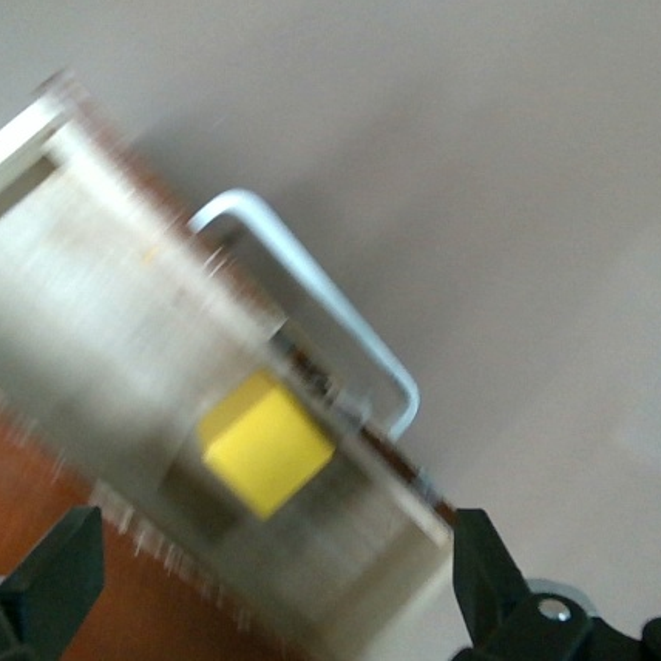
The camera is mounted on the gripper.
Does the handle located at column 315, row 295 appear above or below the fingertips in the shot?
above

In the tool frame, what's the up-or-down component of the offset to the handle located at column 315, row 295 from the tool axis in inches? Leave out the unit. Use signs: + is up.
+1.4

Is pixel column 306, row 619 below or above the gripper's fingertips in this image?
below

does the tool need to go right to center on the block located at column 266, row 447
no

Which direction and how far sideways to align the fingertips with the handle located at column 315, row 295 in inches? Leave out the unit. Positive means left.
-0.4

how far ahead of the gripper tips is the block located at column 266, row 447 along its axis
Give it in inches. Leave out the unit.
5.2

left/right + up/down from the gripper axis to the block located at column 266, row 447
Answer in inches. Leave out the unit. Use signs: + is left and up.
[+0.6, -0.9]

